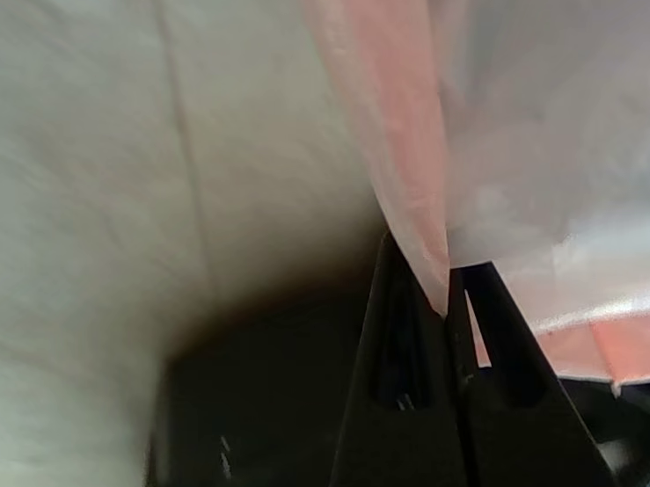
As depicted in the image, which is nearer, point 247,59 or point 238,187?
point 247,59

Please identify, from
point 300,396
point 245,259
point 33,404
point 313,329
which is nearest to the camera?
point 300,396

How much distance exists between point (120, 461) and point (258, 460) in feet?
1.441

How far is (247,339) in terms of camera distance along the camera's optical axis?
478 mm

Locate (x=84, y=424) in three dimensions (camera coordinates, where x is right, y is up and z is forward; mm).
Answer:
(-261, -198, 643)

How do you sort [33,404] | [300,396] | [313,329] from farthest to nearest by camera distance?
[33,404], [313,329], [300,396]

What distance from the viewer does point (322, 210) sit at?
1.603 feet

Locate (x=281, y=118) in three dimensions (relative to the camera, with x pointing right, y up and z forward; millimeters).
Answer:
(-31, 89, 417)

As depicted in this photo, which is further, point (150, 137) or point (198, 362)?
point (198, 362)

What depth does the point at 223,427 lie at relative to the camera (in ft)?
1.298

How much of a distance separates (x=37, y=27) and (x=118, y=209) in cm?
14.2

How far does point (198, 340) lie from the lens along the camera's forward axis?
0.580 metres

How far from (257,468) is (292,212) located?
0.211m

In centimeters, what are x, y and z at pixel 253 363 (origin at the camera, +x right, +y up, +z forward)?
(-5.4, -9.2, 44.2)

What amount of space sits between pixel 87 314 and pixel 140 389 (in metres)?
0.138

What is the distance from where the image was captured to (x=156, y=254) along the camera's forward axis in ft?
1.600

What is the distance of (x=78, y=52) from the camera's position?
35.8cm

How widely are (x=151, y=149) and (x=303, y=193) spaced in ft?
0.396

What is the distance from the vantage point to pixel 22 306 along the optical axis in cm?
49.7

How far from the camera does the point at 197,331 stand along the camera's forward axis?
57.1 centimetres

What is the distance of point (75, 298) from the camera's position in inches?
19.81

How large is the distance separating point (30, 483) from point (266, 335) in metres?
0.437

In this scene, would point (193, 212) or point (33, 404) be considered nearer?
point (193, 212)
